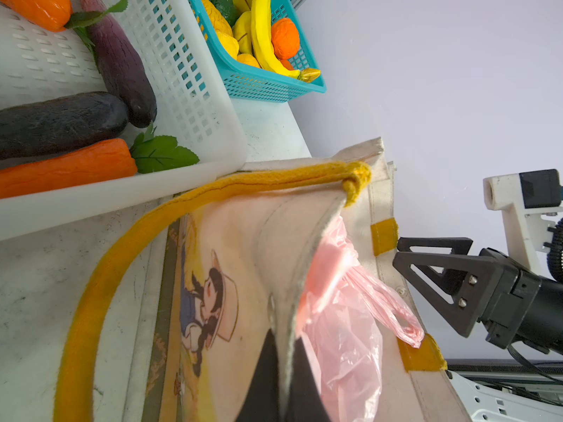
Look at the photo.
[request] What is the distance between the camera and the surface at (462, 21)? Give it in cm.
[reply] About 45.2 centimetres.
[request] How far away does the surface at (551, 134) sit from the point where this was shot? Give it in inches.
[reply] 17.2 inches.
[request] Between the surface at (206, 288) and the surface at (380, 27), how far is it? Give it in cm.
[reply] Somewhere around 62.9 centimetres.
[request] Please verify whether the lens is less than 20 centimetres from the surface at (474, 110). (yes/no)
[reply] No.
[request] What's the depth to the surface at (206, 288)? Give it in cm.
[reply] Looks like 14.4 centimetres.
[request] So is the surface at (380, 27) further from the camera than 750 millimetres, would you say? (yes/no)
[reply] No.
